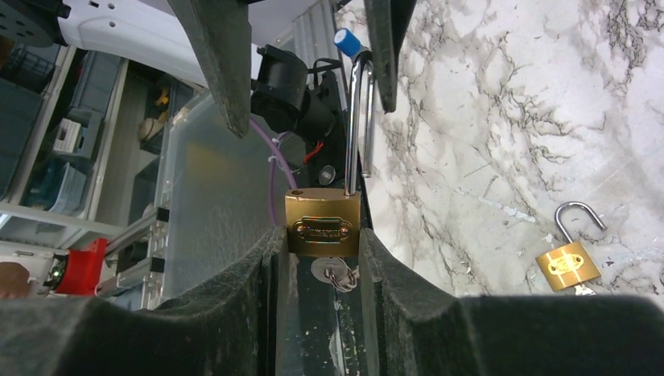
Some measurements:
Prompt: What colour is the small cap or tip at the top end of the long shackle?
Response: Blue

Prompt: 100 mm — is the point at (100, 14) closer than that to the camera? (yes/no)
Response: No.

Prompt: Give me the range from the camera to the point at (336, 109). In mm, please. Number only.
Response: 530

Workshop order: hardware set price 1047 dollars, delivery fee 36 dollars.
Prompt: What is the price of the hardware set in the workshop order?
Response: The hardware set is priced at 1047 dollars.

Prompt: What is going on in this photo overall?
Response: A gripper with dark fingers is holding a padlock with a long shackle above a marble-patterned surface. Another padlock lies open on that surface, and part of a second gripper reaches in from the top near the shackle. Shelves with assorted items are visible in the background on the left.

Prompt: Do you think the point at (258, 201) or the brass padlock seen at (323, 224) is closer to the camera?
Response: brass padlock seen at (323, 224)

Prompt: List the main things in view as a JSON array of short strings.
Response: ["padlock with a long shackle", "open padlock", "gripper fingers", "robot arm", "marble-patterned surface", "purple cable", "shelves", "red object"]

